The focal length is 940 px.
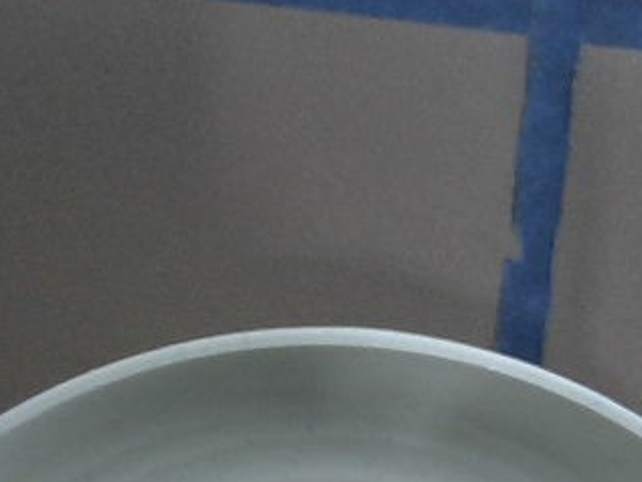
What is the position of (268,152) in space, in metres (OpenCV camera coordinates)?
(-0.010, -0.017, 0.183)

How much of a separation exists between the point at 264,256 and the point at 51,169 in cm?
4.4

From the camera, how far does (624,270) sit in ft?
0.585

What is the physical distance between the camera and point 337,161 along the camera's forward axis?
18.3 cm

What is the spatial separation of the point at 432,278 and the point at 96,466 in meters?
0.071

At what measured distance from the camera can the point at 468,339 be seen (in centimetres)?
17.7

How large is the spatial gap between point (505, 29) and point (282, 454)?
0.091 meters

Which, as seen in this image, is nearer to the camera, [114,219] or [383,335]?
[383,335]

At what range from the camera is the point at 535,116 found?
7.18 inches

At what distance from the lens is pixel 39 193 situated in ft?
0.604

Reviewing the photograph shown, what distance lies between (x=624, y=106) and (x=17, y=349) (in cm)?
12.5

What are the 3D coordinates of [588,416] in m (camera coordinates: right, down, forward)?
(0.045, 0.029, 0.155)

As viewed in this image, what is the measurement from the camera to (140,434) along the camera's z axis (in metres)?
0.164

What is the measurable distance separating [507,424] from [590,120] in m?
0.062

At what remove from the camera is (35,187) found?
18.4 cm

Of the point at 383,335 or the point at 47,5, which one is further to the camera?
the point at 47,5

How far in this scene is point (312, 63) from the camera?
0.606 ft

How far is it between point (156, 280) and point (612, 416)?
8.7cm

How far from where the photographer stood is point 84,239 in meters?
0.183

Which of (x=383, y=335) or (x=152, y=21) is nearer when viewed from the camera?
(x=383, y=335)

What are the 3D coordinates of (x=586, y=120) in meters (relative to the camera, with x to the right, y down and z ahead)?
(0.051, -0.023, 0.182)
